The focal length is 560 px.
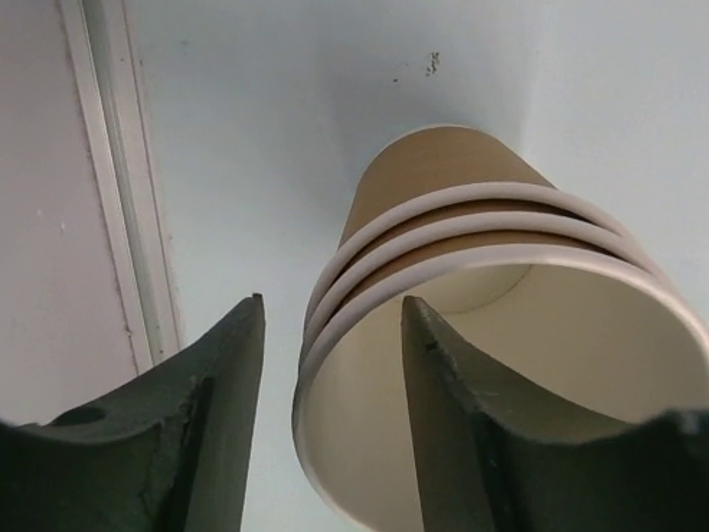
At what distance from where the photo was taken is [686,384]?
122 mm

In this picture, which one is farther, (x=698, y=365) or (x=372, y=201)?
(x=372, y=201)

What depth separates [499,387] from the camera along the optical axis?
0.088 meters

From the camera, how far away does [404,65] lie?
19.3 centimetres

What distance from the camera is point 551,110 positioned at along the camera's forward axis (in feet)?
0.661

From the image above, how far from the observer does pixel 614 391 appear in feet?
0.464

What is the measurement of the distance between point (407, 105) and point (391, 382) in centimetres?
9.8

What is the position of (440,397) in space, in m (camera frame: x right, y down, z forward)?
(0.014, 0.021, 0.090)

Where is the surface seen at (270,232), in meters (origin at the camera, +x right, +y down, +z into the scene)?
(-0.035, -0.014, 0.229)

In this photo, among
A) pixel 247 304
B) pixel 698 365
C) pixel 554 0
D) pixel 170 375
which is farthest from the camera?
pixel 554 0

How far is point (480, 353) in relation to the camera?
4.12 inches

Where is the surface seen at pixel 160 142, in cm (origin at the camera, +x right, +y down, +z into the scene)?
(-7.4, -4.7, 21.0)

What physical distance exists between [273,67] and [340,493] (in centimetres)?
14.0

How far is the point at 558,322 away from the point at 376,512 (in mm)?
79

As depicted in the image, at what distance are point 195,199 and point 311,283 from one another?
0.196 feet

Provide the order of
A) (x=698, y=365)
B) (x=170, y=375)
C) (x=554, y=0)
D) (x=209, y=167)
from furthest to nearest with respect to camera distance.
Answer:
1. (x=209, y=167)
2. (x=554, y=0)
3. (x=698, y=365)
4. (x=170, y=375)

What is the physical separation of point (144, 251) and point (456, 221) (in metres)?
0.167

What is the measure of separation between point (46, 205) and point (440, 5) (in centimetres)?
16.1

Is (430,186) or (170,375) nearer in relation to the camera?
(170,375)

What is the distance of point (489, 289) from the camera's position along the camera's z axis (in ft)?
0.678

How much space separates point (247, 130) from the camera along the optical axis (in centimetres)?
20.6

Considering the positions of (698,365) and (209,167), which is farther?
(209,167)

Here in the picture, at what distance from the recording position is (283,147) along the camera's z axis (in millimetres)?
210
